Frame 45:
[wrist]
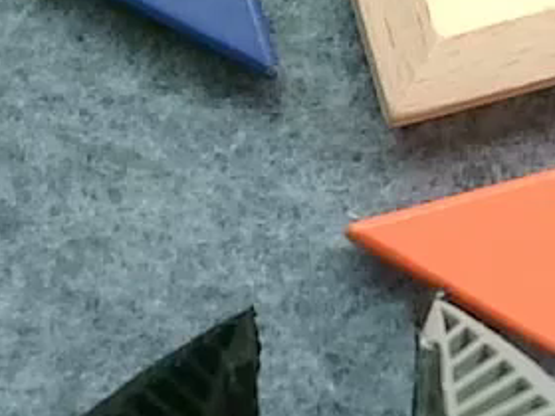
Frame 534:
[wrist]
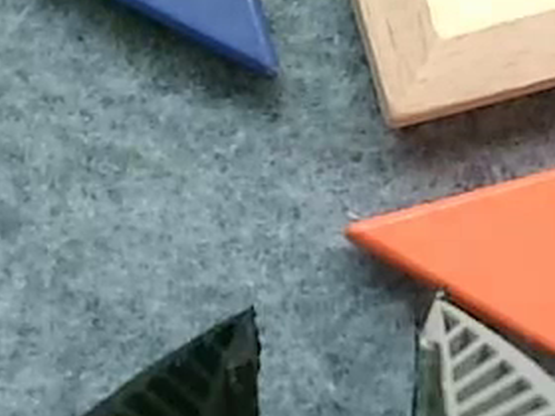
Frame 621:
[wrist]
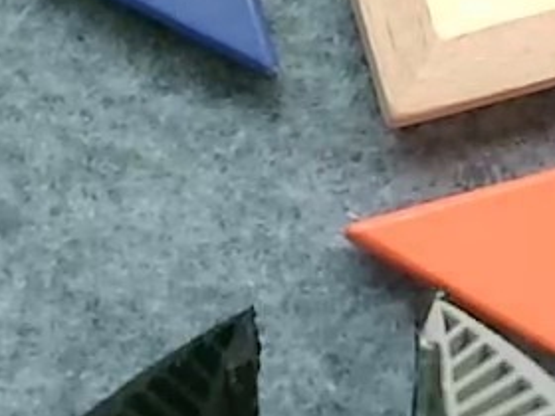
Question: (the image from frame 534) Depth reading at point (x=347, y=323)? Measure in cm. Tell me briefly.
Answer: Looks like 13 cm.

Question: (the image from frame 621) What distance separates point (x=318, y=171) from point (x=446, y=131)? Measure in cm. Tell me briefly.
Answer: 2 cm or so.

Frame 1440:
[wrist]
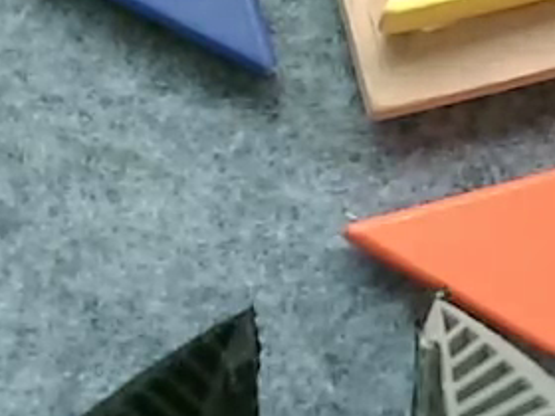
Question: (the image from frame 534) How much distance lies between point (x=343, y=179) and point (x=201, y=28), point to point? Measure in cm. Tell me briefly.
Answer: Looks like 3 cm.

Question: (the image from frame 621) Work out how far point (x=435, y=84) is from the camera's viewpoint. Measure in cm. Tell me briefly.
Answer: I'd estimate 13 cm.

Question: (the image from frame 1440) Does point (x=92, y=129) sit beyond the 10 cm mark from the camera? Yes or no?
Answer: yes

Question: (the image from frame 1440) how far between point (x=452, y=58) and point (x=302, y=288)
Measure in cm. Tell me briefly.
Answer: About 4 cm, straight-line.

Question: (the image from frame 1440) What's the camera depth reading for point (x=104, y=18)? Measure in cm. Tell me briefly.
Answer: It's 14 cm away.

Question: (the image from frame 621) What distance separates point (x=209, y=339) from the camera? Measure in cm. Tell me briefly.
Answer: Close to 12 cm.

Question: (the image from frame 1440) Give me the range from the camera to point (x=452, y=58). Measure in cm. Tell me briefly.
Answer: Looks like 13 cm.

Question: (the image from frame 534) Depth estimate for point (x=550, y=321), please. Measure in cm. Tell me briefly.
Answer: Roughly 12 cm.

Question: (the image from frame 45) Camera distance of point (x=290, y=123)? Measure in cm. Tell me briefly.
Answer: Looks like 14 cm.

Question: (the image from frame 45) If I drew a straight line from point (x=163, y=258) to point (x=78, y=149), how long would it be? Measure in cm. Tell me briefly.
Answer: It comes to 2 cm.

